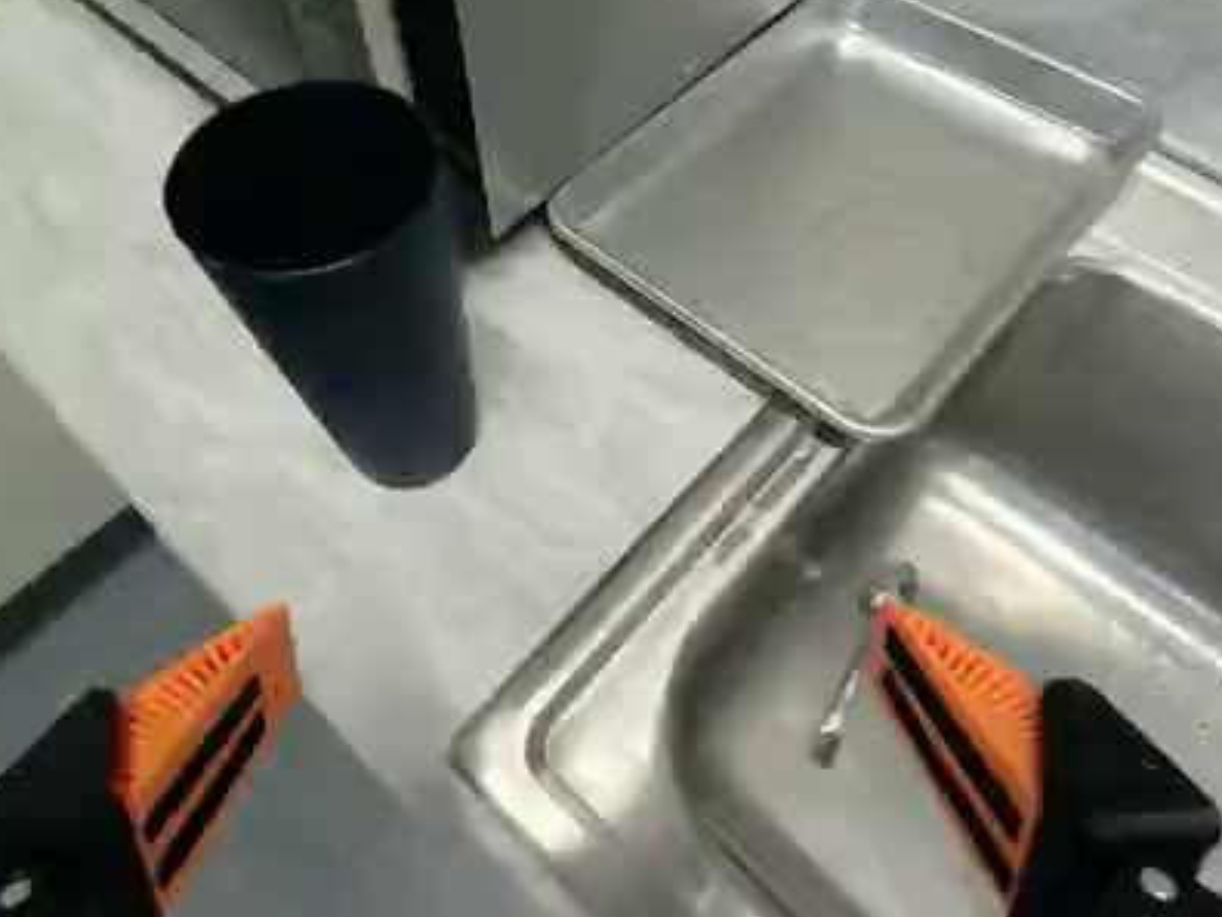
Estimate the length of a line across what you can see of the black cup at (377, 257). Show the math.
Physical size: about 8.1 cm
Opposite edges: (263, 346), (449, 203)
Size in the image = sqrt((449 - 263)^2 + (346 - 203)^2) = 235 px
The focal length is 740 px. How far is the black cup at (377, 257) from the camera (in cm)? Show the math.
Distance from the camera = focal length * physical size / size in the image = 740 * 8.1 / 235 = 25.5 cm
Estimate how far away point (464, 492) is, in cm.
36.6
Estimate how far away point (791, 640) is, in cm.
52.9
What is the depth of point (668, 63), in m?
0.426
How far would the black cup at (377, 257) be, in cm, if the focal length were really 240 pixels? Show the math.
Distance from the camera = focal length * physical size / size in the image = 240 * 8.1 / 235 = 8.3 cm
